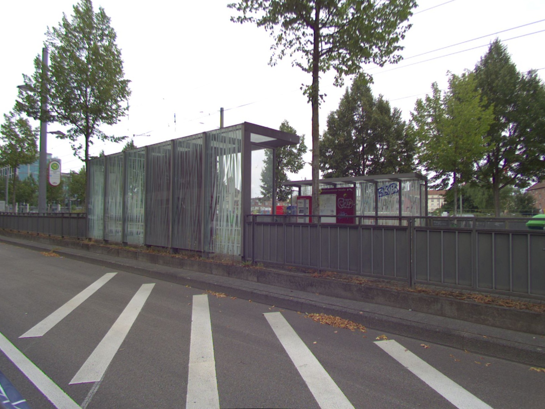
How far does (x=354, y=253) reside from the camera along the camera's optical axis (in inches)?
197

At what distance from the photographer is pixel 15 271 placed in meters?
8.05

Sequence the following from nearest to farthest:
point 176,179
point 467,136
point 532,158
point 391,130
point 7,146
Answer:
1. point 176,179
2. point 467,136
3. point 7,146
4. point 532,158
5. point 391,130

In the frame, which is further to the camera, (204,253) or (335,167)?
(335,167)

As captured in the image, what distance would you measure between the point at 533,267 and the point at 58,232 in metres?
14.2

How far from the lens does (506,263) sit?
3.90m

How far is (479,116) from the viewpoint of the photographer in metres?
15.0

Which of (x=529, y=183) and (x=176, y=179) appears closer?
(x=176, y=179)

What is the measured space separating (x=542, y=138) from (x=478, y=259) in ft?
76.3

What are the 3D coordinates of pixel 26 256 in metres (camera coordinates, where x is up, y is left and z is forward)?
(-1.65, 8.06, 10.84)

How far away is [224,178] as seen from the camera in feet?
22.7

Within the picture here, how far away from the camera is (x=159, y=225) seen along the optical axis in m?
8.47

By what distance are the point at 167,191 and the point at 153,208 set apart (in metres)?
0.70

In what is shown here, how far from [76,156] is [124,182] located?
167 inches

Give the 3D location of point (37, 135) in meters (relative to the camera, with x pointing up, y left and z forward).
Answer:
(3.78, 13.20, 18.65)

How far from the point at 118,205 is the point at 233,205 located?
4720 millimetres

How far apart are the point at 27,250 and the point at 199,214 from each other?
9261 mm

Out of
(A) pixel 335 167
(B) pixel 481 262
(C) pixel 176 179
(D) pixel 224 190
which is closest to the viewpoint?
(B) pixel 481 262

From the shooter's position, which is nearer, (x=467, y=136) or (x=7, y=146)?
(x=467, y=136)

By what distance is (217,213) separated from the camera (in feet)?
23.2

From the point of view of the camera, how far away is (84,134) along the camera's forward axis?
12348mm

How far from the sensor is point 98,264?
28.9 feet

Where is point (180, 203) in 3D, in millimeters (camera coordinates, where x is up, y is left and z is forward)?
(23, 2184, 7990)
